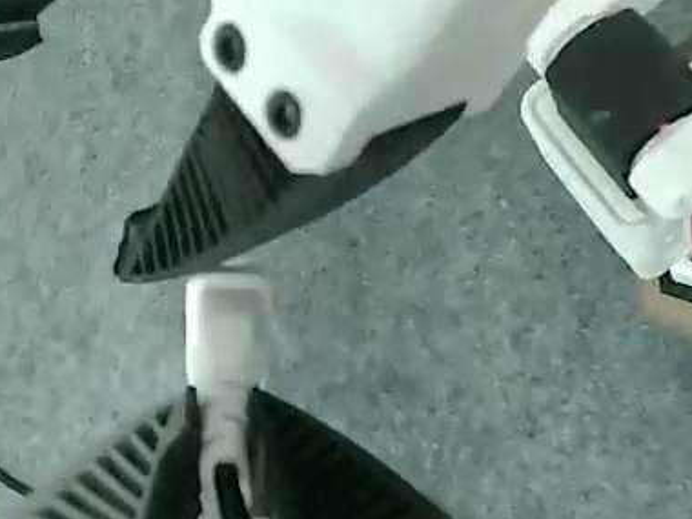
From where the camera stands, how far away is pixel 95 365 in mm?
337

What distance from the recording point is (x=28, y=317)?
0.349 m

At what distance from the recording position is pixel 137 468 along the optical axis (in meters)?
0.104

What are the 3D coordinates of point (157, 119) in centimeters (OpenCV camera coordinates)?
(-7.9, -5.9, 34.3)

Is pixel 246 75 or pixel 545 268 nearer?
pixel 246 75

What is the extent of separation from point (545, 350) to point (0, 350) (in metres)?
0.228

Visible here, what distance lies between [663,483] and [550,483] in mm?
35

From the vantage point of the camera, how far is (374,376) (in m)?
0.302

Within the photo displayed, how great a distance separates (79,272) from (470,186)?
0.541ft

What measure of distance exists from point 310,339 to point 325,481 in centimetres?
20.9

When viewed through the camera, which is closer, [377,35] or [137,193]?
[377,35]

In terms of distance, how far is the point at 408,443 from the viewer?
29.5 centimetres

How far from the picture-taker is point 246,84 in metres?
0.108

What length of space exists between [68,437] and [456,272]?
0.573 feet

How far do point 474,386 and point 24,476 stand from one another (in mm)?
197

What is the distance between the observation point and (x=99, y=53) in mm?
357

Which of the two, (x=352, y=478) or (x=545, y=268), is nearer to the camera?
(x=352, y=478)

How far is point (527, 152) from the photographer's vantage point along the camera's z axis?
306mm

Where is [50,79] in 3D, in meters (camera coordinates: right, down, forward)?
(-0.132, -0.081, 0.364)

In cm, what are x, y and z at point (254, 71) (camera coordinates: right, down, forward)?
(-1.2, -2.4, 10.7)

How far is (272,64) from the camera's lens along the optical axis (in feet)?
0.345
